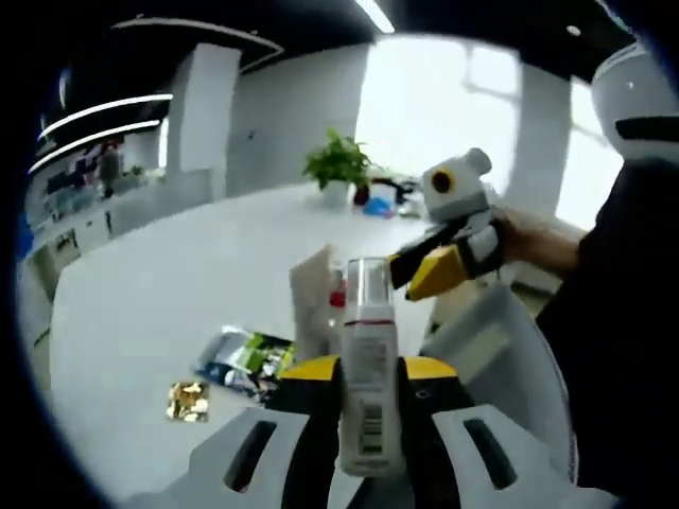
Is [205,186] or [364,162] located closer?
[364,162]

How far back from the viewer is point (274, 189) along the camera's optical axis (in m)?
1.369

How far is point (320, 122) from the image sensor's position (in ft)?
7.425

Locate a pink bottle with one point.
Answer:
[337, 301]

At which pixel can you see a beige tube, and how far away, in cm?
(311, 308), 18.4 cm

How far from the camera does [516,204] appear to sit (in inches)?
73.97

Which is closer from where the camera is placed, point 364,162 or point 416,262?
point 416,262

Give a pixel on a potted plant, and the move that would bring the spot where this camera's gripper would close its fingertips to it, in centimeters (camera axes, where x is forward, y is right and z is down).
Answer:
[337, 164], offset (86.6, -10.5, -50.3)

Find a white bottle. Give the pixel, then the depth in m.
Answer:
[365,323], 0.112 m

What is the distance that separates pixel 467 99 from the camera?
1671 millimetres

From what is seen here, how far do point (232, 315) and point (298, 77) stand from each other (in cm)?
301.6

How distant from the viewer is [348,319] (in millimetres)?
117

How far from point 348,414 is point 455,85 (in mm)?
2641

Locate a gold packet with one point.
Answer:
(188, 401)

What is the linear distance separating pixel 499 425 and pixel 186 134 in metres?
2.841

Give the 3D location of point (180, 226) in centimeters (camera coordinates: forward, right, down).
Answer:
(67.5, -71.3, -13.7)

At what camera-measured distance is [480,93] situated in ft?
5.197

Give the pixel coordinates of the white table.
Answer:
(160, 308)

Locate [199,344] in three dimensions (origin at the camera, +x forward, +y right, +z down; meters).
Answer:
(0.272, -0.255, 0.131)

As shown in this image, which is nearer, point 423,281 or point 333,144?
point 423,281

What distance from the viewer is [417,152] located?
2.115 m

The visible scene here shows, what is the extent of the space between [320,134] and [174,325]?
2.599 meters

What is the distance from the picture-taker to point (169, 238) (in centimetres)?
58.0
